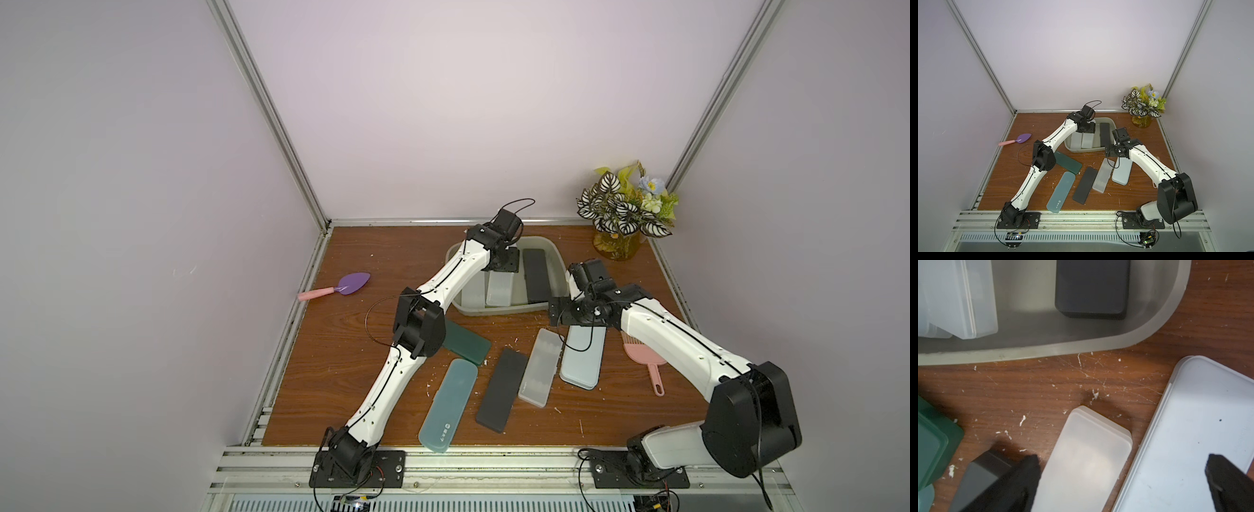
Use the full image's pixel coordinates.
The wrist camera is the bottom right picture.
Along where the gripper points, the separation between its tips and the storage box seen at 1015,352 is 2.5 inches.
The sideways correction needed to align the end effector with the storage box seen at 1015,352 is 2.9 inches left.
